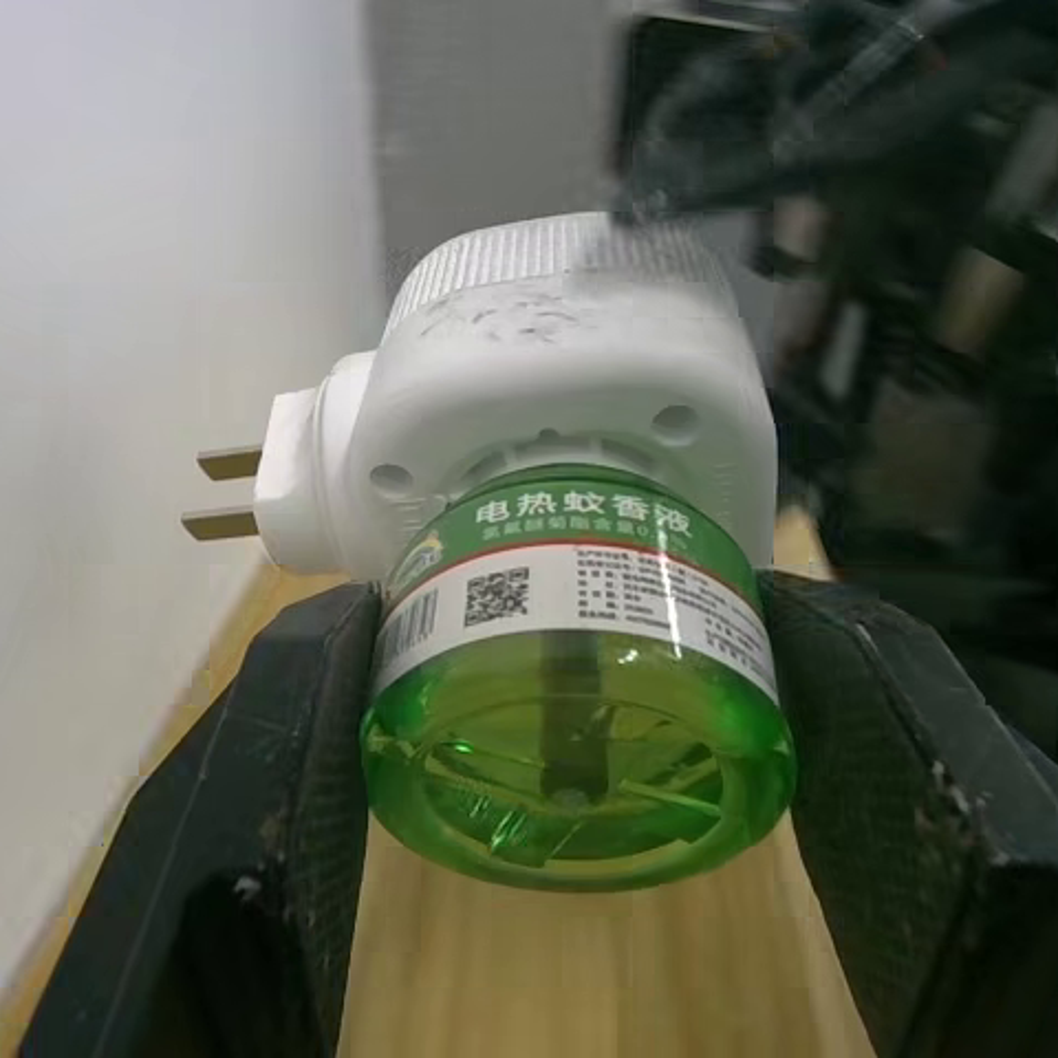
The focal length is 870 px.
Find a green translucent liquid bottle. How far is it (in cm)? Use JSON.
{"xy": [576, 732], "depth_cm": 7.3}
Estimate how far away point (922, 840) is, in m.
0.06
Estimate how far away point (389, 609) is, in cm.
8.8
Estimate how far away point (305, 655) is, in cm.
7.4
